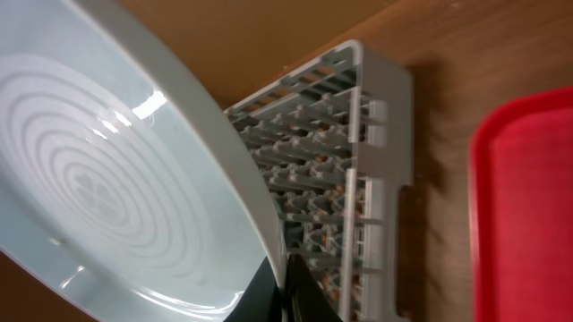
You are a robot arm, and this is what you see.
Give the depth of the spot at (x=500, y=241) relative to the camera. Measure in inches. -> around 10.7 inches
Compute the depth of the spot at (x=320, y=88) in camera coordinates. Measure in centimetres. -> around 46.0 centimetres
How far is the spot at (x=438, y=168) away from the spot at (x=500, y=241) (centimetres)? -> around 9.6 centimetres
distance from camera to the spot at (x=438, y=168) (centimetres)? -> around 33.5 centimetres
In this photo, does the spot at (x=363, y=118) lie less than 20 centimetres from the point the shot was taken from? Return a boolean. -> false
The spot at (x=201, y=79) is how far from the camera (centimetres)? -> around 75.8 centimetres
